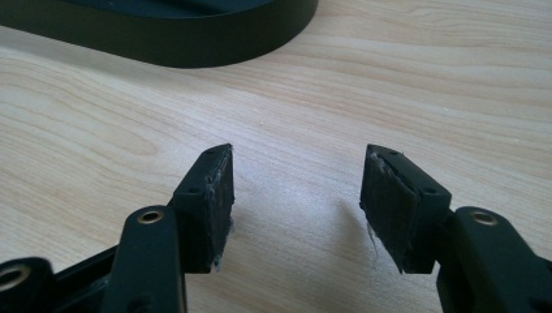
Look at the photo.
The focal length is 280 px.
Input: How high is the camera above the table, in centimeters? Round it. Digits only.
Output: 11
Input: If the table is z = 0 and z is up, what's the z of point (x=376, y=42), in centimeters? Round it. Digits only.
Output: 0
